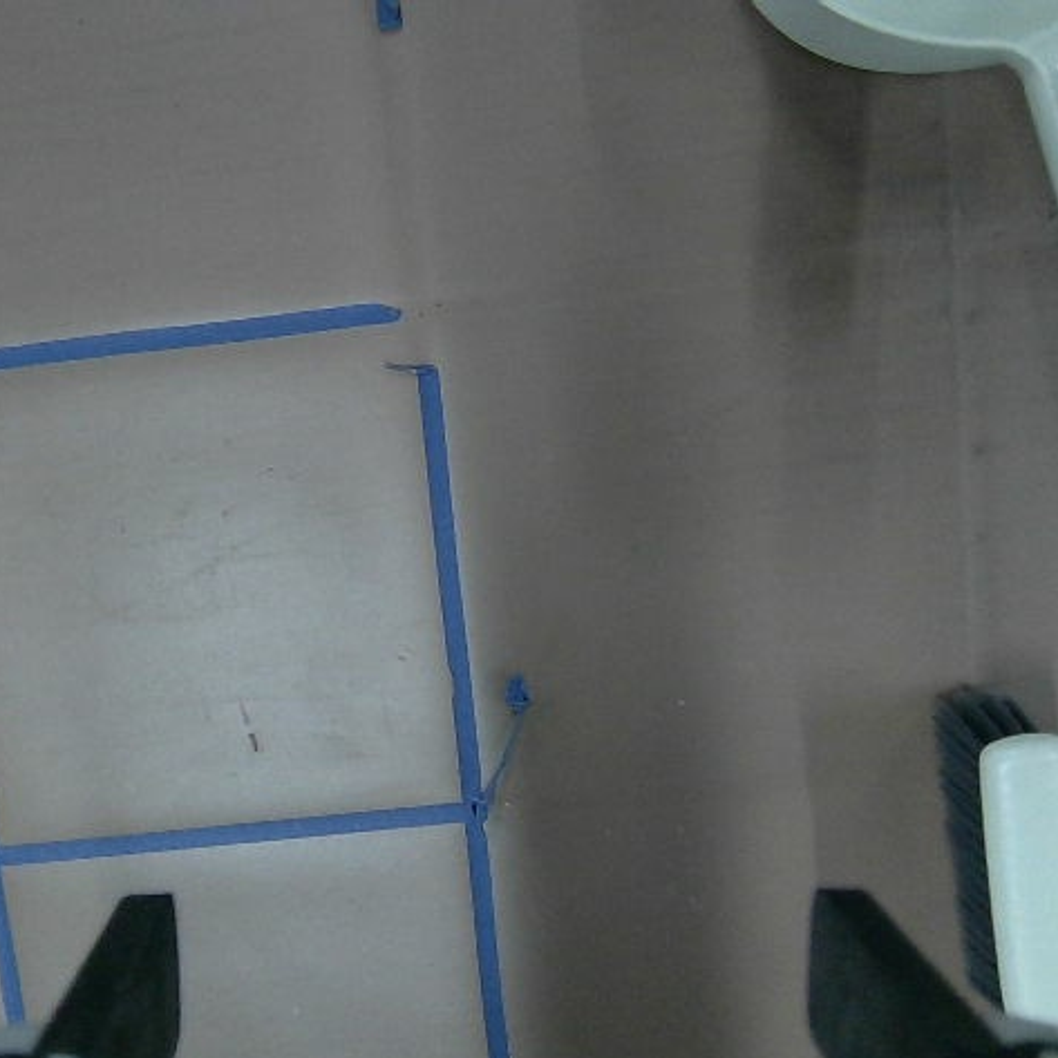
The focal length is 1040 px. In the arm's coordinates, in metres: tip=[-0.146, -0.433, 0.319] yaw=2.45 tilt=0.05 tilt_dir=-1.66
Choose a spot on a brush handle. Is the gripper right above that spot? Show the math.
Brush handle: pixel (1025, 770)
Going straight down, the gripper lands at: (475, 614)
Error right in the picture ≈ 0.226 m
Error up in the picture ≈ -0.062 m
Picture right, in the arm's axes = (cos(yaw), sin(yaw)) = (cos(2.45), sin(2.45)) = (-0.770, 0.638)
Picture up, in the arm's axes = (-sin(yaw), cos(yaw)) = (-0.638, -0.770)
Move = error right * picture right + error up * picture up = 0.226 * (-0.770, 0.638) + (-0.062) * (-0.638, -0.770) = (-0.134, 0.192) m
Target = tip + move = (-0.146, -0.433) + (-0.134, 0.192) = (-0.280, -0.241) m
Distance to move = sqrt((-0.134)^2 + 0.192^2) = 0.234 m
Lined up (within 0.02 m)? 0.234 >= 0.02, so no
